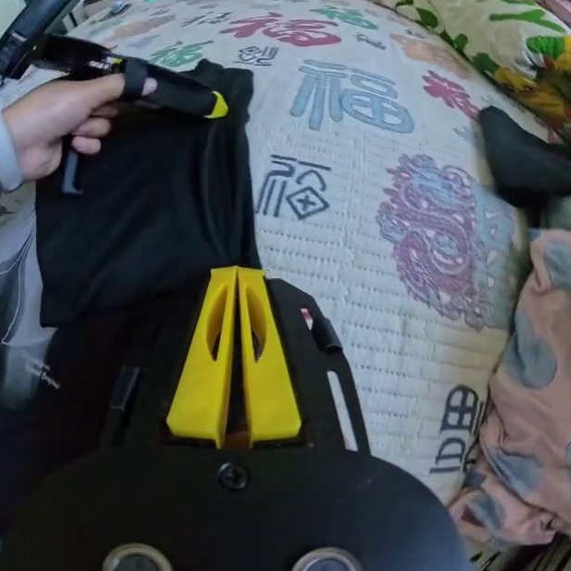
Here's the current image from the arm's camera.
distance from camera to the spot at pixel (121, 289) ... 16 cm
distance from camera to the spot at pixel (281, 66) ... 26 cm
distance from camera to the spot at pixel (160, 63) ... 26 cm
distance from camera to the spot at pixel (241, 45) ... 28 cm
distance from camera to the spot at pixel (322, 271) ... 18 cm
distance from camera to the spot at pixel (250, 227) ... 18 cm
